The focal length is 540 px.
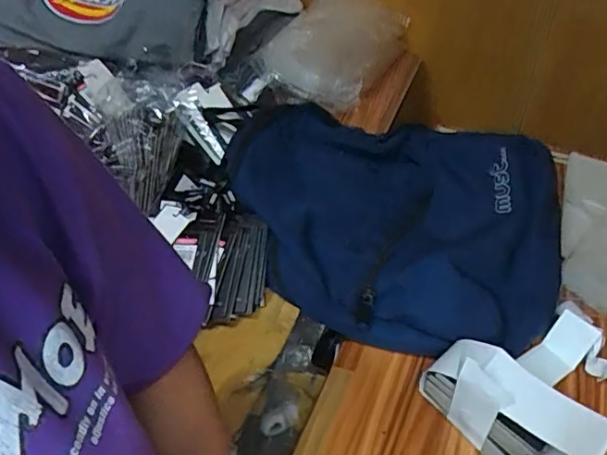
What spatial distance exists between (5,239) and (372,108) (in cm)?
88.8

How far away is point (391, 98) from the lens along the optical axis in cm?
97.0

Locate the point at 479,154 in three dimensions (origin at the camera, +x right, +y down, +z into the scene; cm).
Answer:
(22.7, -9.4, 69.7)

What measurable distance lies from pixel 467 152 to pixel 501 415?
14.01 inches

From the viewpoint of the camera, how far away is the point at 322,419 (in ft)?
1.777

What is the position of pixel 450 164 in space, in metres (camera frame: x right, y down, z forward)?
(0.195, -0.084, 0.718)

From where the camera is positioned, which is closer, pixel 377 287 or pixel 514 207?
pixel 377 287

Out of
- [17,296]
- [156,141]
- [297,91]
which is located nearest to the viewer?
[17,296]

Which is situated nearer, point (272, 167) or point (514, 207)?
point (514, 207)

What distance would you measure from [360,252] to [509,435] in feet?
0.795

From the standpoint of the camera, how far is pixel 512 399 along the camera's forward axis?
1.586ft

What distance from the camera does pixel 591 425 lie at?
1.463ft

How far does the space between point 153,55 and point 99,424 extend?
732 millimetres

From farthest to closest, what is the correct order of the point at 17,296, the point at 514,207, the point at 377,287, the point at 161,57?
the point at 161,57 → the point at 514,207 → the point at 377,287 → the point at 17,296

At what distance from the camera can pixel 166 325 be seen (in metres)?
0.386

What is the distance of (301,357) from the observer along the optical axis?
63.7 centimetres

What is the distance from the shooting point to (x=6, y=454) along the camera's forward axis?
187 millimetres

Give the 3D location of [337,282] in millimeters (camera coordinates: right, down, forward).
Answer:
(38, 61, 603)

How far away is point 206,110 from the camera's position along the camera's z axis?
77.9 cm

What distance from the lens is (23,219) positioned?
0.689 feet

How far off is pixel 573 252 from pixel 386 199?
0.824 feet

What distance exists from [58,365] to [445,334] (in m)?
0.438
